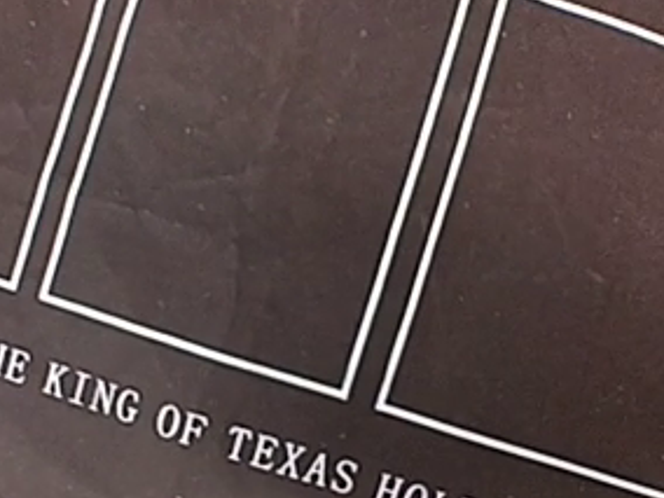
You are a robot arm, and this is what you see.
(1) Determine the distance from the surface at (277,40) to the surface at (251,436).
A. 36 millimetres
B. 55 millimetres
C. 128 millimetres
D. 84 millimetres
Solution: D. 84 millimetres
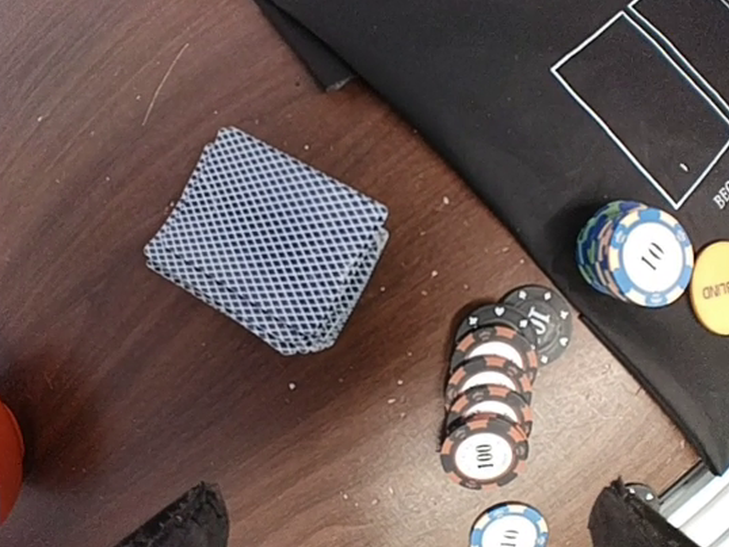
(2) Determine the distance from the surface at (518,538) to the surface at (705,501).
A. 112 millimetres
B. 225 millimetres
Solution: A. 112 millimetres
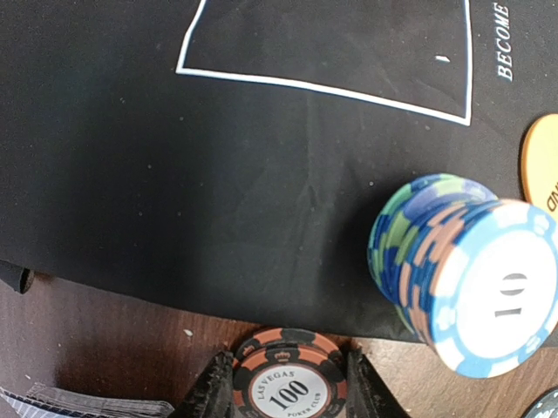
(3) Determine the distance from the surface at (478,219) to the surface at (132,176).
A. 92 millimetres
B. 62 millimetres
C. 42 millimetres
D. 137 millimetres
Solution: A. 92 millimetres
